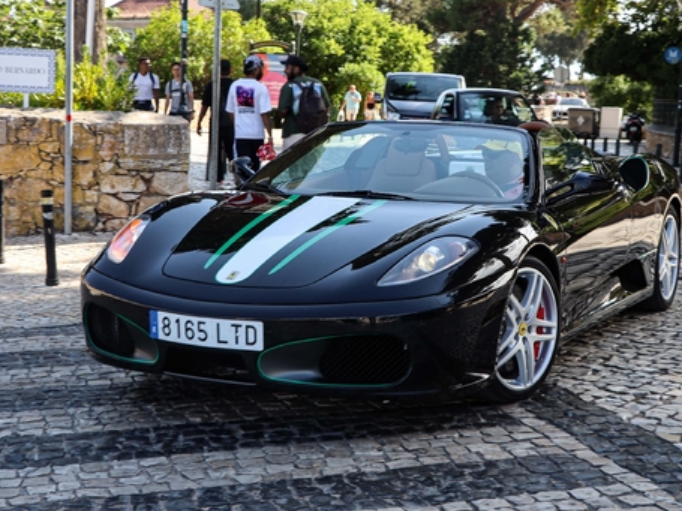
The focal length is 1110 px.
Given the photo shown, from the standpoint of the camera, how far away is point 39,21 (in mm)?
24364

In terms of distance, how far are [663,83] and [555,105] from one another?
41.4 meters

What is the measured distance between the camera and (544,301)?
492 cm

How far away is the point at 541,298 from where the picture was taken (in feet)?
16.1

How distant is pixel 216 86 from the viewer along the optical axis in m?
7.89

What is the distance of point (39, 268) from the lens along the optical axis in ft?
28.0

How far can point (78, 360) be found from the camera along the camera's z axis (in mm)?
5560

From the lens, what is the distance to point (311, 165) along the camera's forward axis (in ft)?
18.5

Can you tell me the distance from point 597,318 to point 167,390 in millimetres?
2283

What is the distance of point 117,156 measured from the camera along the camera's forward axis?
10224mm

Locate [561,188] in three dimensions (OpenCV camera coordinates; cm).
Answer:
(108, -33, 542)

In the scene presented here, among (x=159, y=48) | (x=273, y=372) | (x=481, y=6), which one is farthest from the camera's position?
(x=481, y=6)

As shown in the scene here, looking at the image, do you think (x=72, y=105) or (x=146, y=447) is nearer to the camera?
(x=146, y=447)

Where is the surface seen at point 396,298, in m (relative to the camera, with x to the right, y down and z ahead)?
(0.20, 0.16, 4.10)

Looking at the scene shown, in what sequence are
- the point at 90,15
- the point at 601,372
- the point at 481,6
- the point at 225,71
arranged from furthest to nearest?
the point at 481,6 → the point at 90,15 → the point at 225,71 → the point at 601,372

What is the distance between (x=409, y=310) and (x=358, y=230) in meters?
0.63

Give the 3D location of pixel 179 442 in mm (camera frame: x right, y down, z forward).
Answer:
(-605, 701, 4189)

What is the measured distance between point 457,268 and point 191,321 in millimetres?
1031

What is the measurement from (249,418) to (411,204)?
48.1 inches

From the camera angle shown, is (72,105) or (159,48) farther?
(159,48)

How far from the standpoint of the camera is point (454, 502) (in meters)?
3.58

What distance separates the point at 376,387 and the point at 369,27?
130 ft

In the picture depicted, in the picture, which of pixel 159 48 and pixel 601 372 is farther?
pixel 159 48
